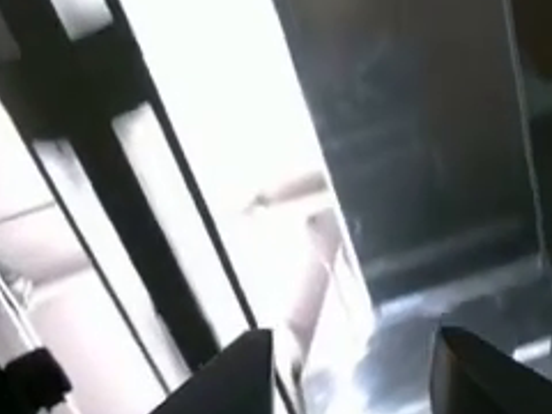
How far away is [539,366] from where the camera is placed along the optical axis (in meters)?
1.931

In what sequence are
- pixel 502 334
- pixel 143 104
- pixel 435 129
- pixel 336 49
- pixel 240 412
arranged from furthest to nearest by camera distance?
pixel 502 334 > pixel 435 129 > pixel 336 49 > pixel 143 104 > pixel 240 412

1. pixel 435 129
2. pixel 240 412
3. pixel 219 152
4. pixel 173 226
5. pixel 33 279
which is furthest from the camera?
pixel 33 279

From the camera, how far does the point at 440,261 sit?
63.18 inches

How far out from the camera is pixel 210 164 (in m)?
1.986

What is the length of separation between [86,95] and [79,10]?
4.75 inches

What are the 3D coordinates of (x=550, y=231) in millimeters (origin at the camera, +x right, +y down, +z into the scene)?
(602, 53, 1620)

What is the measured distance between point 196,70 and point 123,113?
2.538 ft

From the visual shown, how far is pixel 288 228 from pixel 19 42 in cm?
121.4

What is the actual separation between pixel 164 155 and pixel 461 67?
58.9 cm

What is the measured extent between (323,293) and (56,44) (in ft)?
4.442

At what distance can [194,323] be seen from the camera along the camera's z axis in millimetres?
1325

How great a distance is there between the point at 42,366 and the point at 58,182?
0.477m

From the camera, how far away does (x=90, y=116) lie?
3.546 feet

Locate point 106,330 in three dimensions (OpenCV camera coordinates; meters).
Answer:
(-0.518, 0.378, 2.287)

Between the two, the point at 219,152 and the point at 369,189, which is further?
the point at 219,152

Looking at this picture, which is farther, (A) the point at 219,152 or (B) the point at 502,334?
(A) the point at 219,152

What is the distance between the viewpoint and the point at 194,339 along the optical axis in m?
1.343

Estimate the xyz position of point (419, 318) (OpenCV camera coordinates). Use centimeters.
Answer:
(33.1, 25.7, 170.3)

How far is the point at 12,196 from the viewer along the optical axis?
2003mm

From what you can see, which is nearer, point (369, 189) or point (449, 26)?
point (449, 26)

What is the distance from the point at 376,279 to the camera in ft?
5.279

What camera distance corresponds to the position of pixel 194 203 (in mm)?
1203
